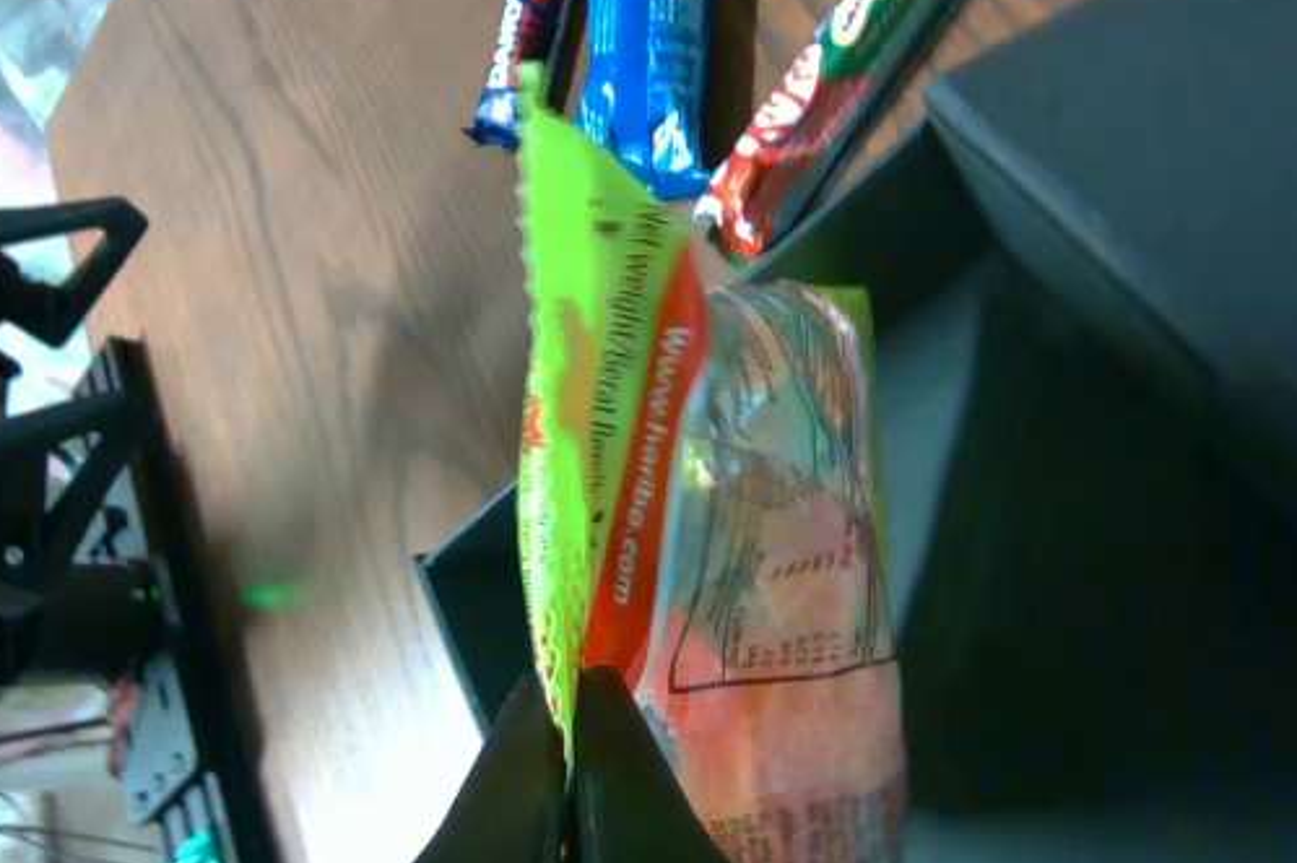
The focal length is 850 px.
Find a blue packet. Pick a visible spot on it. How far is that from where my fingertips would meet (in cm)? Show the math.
Where the fingertips would meet: at (554, 735), depth ≈ 9.5 cm
Blue packet: at (671, 61), depth ≈ 29.0 cm
Forward = object depth - fingertip depth = 29.0 - 9.5 = 19.5 cm
Right of the fingertips ≈ 4.0 cm
Down from the fingertips ≈ -16.0 cm
Total distance = sqrt(forward^2 + right^2 + down^2) = sqrt(19.5^2 + 4.0^2 + (-16.0)^2) = 25.5 cm
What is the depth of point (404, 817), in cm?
34.6
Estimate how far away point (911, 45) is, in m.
0.261
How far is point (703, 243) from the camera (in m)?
0.302
